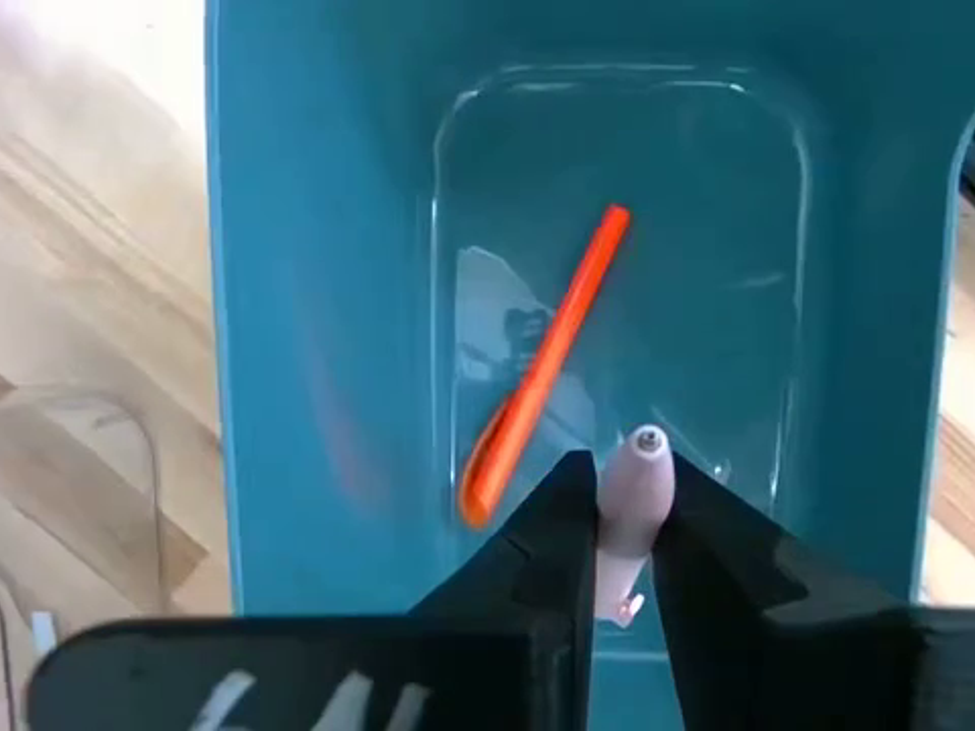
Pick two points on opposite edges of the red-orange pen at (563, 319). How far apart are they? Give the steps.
Physical size: about 14.4 cm
Endpoints: (463, 521), (621, 205)
Size in pixels = sqrt((621 - 463)^2 + (521 - 205)^2) = 353 px
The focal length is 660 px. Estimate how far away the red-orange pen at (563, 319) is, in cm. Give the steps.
Distance from the camera = focal length * physical size / size in pixels = 660 * 14.4 / 353 = 26.9 cm
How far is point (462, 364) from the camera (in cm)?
27.2
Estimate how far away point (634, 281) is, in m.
0.266
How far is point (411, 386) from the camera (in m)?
0.254
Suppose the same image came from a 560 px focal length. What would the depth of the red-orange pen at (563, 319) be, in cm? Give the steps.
Distance from the camera = focal length * physical size / size in pixels = 560 * 14.4 / 353 = 22.8 cm
